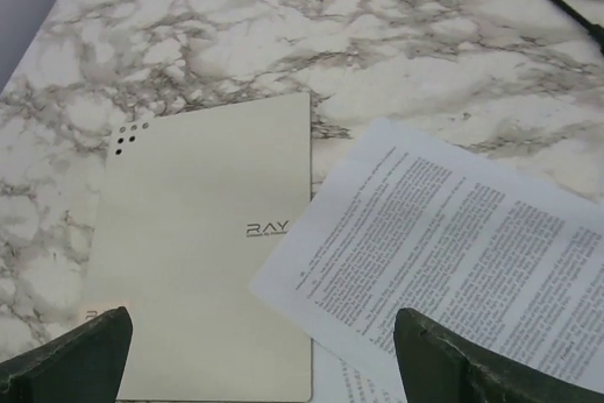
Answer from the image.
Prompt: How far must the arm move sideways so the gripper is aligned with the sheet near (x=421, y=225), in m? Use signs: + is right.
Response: 0.128

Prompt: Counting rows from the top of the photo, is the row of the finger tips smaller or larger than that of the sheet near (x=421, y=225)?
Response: larger

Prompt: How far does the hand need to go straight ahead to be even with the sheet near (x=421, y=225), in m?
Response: 0.188

